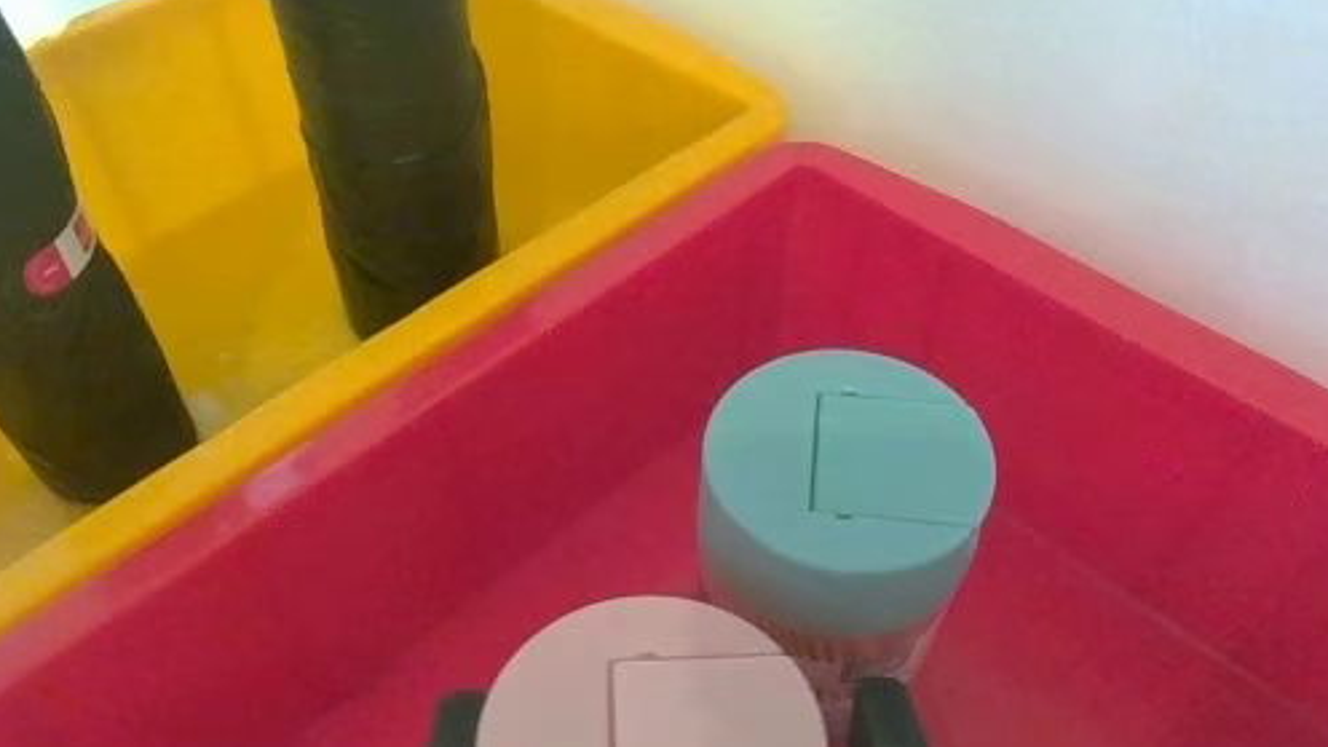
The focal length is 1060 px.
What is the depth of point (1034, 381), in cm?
23.9
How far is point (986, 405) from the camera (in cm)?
25.3
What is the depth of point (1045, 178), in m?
0.257
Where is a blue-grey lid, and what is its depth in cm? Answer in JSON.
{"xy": [850, 467], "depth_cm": 16.6}
